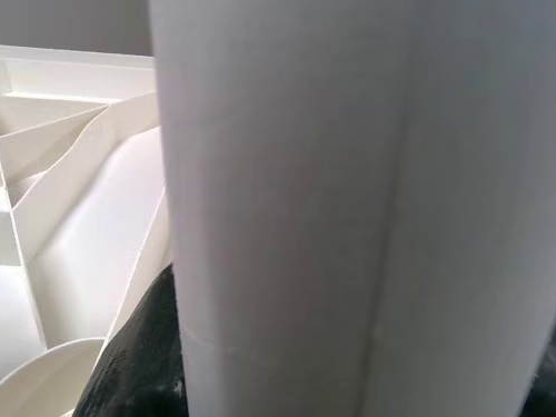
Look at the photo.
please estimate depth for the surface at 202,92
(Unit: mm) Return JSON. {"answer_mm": 53}
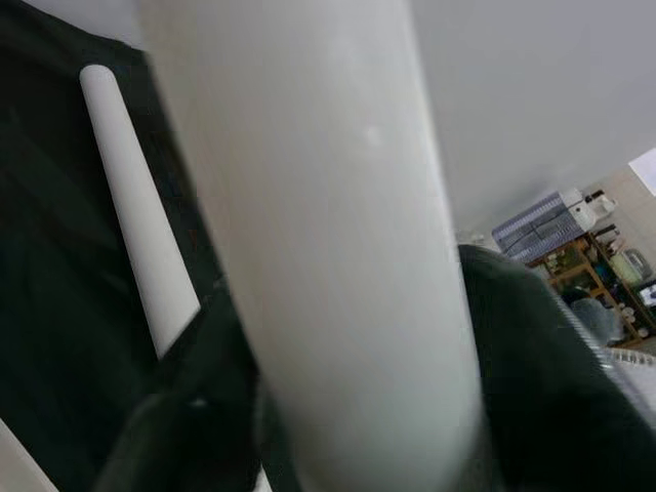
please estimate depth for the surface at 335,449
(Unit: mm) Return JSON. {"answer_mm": 59}
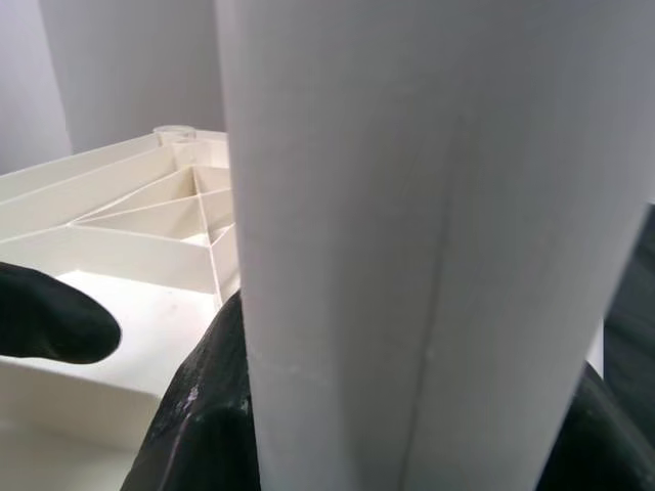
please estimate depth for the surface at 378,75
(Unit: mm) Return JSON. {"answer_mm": 46}
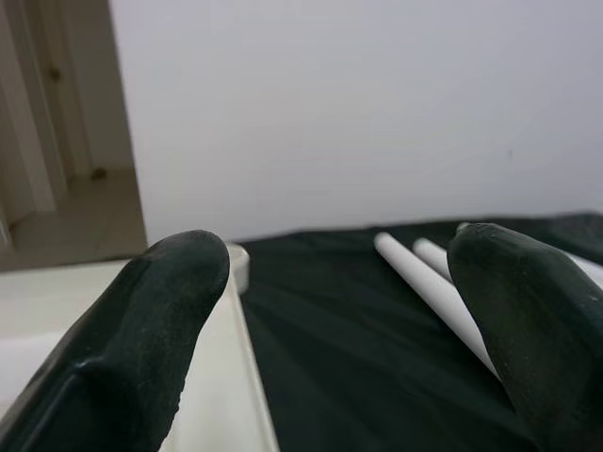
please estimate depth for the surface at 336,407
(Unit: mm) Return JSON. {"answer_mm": 267}
